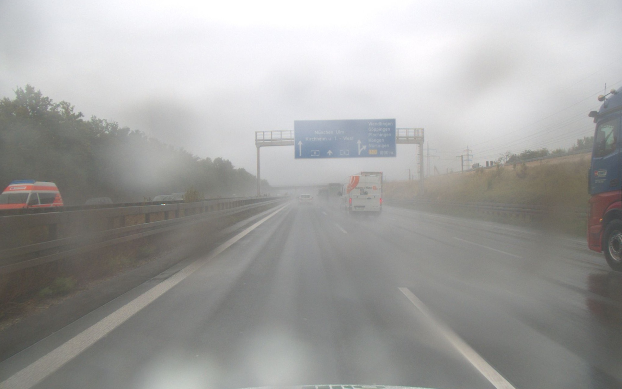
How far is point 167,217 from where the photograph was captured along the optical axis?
54.6ft

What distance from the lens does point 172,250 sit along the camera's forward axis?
14.0m

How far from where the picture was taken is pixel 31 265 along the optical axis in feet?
24.2

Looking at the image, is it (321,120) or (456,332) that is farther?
(321,120)

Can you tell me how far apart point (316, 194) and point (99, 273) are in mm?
57493

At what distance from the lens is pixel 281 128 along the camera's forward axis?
218 feet

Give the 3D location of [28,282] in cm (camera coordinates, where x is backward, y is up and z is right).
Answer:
(-769, -128, -422)

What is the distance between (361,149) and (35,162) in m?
38.0

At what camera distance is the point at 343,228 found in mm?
66740

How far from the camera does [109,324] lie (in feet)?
19.6

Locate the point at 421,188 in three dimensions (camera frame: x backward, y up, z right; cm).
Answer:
(-6645, 35, 1334)

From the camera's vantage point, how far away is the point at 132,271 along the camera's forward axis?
10.6m

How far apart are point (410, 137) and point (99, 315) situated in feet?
205

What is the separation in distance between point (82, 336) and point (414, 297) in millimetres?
4493

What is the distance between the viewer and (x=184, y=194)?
2041 centimetres

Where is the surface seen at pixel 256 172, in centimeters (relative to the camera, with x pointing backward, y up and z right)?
(-6649, 232, -755)

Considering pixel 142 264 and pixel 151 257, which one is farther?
pixel 151 257

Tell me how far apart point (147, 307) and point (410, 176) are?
61.5 m

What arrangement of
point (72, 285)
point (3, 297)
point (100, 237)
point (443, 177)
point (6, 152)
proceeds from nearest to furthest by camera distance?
point (3, 297)
point (72, 285)
point (100, 237)
point (6, 152)
point (443, 177)

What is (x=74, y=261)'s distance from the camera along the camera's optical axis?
888 cm

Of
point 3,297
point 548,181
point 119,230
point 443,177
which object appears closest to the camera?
point 3,297

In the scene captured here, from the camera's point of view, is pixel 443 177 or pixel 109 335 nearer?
pixel 109 335

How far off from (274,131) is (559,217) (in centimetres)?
4490
